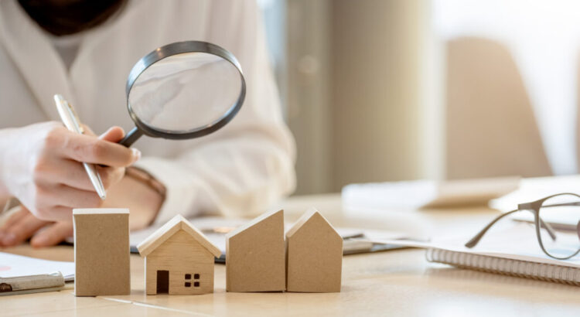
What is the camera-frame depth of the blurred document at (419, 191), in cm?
172.9
